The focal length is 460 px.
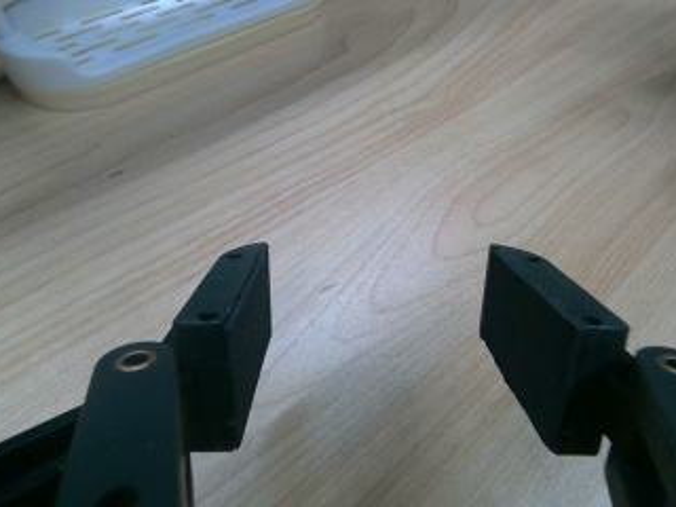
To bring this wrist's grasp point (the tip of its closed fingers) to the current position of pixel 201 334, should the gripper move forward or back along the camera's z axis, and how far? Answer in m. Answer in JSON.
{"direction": "back", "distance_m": 0.044}

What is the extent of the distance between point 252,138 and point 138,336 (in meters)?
0.093

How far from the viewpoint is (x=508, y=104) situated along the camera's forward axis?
0.205 metres

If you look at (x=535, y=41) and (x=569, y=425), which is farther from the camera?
(x=535, y=41)

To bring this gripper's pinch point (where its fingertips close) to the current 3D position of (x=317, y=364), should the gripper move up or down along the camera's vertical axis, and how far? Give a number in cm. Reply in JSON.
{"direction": "down", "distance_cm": 2.3}

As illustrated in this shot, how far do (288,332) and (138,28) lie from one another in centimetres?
17.8

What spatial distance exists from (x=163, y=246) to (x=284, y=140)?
66 millimetres

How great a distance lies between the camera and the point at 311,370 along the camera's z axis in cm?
12.7

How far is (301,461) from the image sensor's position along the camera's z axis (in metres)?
0.112

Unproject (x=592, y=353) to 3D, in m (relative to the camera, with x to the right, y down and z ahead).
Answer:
(0.038, 0.015, 0.069)

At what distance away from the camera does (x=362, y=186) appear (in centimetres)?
17.1

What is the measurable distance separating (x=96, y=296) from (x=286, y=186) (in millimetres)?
74

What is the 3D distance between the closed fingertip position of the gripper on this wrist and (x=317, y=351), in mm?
30

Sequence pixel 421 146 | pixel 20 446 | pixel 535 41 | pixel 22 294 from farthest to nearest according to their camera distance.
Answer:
pixel 535 41
pixel 421 146
pixel 22 294
pixel 20 446

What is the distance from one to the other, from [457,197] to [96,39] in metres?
0.182

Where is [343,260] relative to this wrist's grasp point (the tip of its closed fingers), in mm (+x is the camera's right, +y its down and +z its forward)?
(-7, -5, 36)

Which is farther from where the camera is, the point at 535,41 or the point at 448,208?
the point at 535,41

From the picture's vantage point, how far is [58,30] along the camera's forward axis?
217mm

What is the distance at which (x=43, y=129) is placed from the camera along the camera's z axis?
18.9 cm

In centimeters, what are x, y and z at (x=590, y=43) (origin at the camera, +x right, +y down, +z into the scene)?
(13.3, -11.1, 24.1)

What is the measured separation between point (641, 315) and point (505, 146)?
0.082 m

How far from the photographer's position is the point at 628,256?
0.502ft

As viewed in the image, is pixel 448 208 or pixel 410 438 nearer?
pixel 410 438

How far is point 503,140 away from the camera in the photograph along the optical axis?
189mm

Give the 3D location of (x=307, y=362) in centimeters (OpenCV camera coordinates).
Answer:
(-0.9, 3.0, 12.8)

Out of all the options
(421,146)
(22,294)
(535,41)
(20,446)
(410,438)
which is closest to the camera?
(20,446)

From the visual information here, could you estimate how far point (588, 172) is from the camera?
178 millimetres
